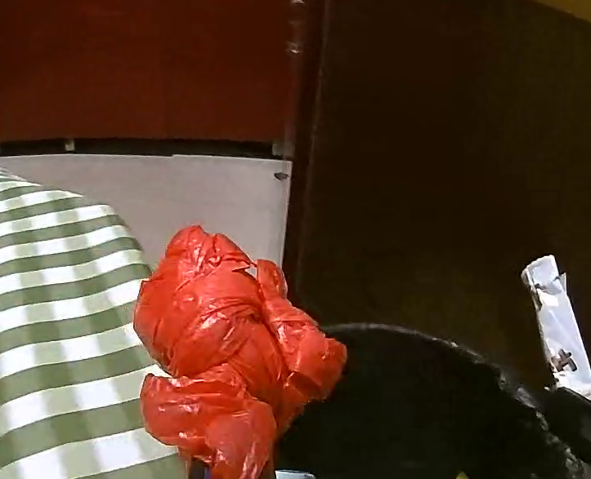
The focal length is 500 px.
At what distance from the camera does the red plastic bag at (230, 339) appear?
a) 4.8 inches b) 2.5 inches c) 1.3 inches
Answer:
a
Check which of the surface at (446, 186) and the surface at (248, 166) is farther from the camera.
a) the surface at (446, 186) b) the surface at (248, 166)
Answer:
b
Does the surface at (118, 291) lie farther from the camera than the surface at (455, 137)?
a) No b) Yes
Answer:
a
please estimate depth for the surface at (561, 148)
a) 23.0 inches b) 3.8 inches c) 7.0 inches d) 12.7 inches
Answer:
a
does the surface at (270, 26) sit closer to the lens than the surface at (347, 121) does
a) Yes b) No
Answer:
b
